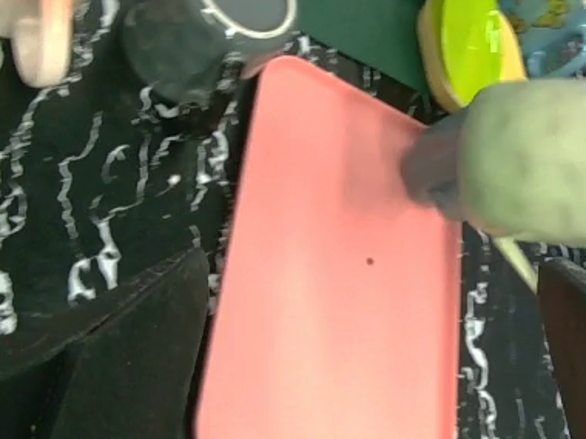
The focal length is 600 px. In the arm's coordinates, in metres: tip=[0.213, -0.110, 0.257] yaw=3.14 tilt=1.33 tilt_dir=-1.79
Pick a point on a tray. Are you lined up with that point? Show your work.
Tray: pixel (338, 327)
Spot straight below the gripper: (77, 355)
Offset right in the image: about 0.176 m
Offset up in the image: about 0.036 m
Image right, in the arm's axes = (cos(yaw), sin(yaw)) = (cos(3.14), sin(3.14)) = (-1.000, 0.002)
Image up, in the arm's axes = (-sin(yaw), cos(yaw)) = (-0.002, -1.000)
Move = offset right * image right + offset up * image up = 0.176 * (-1.000, 0.002) + 0.036 * (-0.002, -1.000) = (-0.176, -0.036) m
New position = tip + move = (0.213, -0.110) + (-0.176, -0.036) = (0.037, -0.146) m
Distance to move = sqrt((-0.176)^2 + (-0.036)^2) = 0.180 m
Lined up (within 0.02 m)? 0.180 >= 0.02, so no
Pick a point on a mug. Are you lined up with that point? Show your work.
Mug: pixel (559, 160)
Spot straight below the gripper: (77, 355)
Offset right in the image: about 0.131 m
Offset up in the image: about 0.080 m
Image right, in the arm's axes = (cos(yaw), sin(yaw)) = (cos(3.14), sin(3.14)) = (-1.000, 0.002)
Image up, in the arm's axes = (-sin(yaw), cos(yaw)) = (-0.002, -1.000)
Move = offset right * image right + offset up * image up = 0.131 * (-1.000, 0.002) + 0.080 * (-0.002, -1.000) = (-0.131, -0.080) m
New position = tip + move = (0.213, -0.110) + (-0.131, -0.080) = (0.082, -0.190) m
Distance to move = sqrt((-0.131)^2 + (-0.080)^2) = 0.153 m
Lined up (within 0.02 m)? 0.153 >= 0.02, so no
